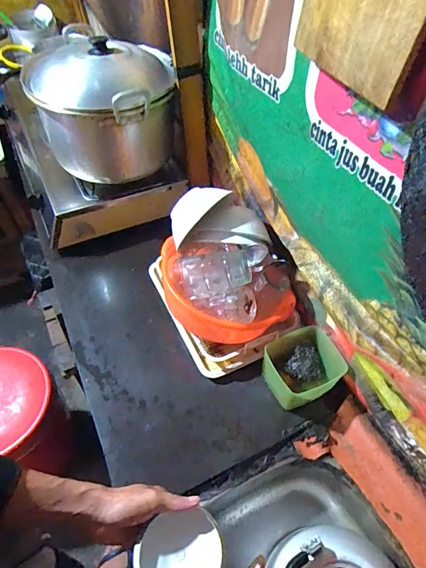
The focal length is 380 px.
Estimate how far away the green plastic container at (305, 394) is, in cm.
72.0
